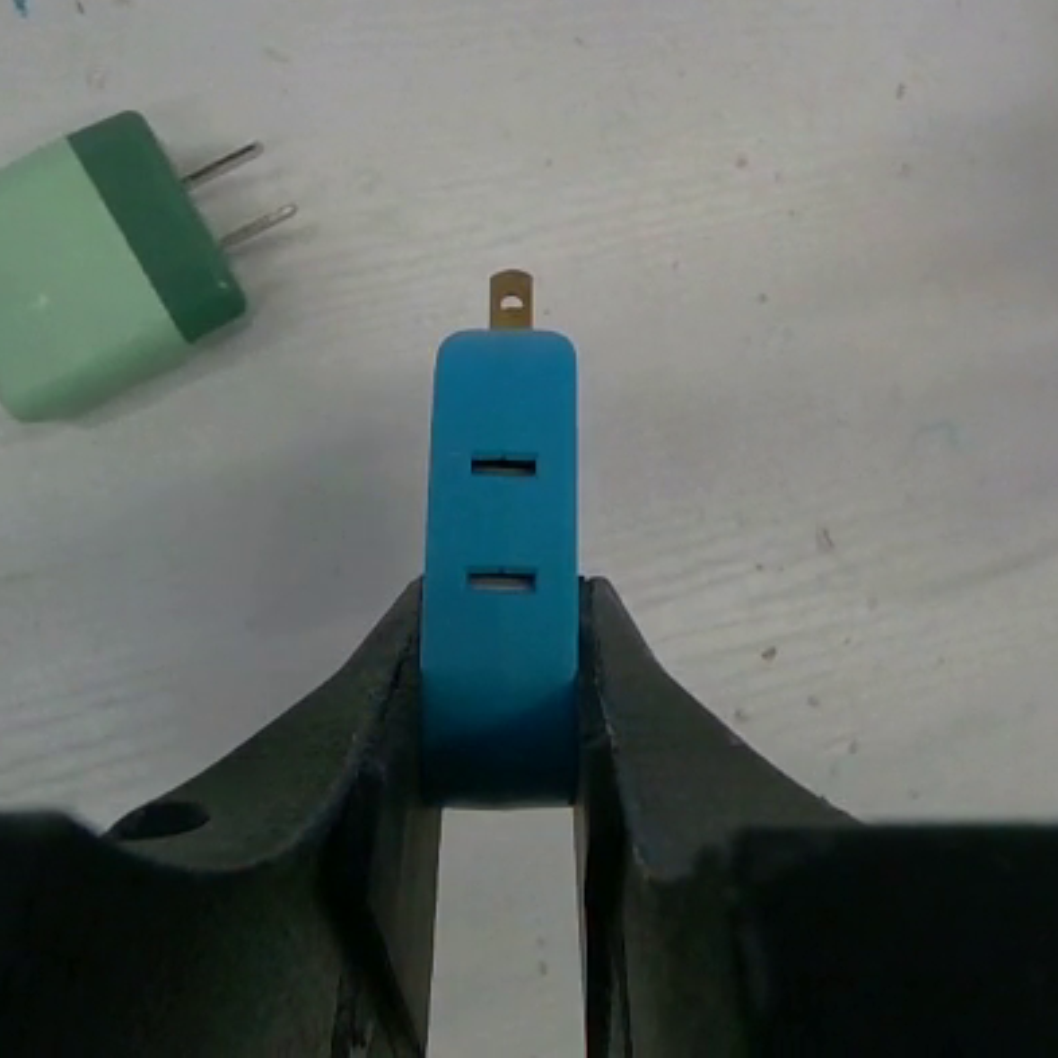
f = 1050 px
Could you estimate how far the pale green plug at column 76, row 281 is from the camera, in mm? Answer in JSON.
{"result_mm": 176}
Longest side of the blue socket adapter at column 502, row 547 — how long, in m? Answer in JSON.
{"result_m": 0.052}
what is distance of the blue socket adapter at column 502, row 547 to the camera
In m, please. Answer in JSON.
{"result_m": 0.114}
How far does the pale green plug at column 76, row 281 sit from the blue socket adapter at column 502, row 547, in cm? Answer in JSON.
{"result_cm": 10.5}
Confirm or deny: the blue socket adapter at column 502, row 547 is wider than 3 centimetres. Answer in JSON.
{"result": false}
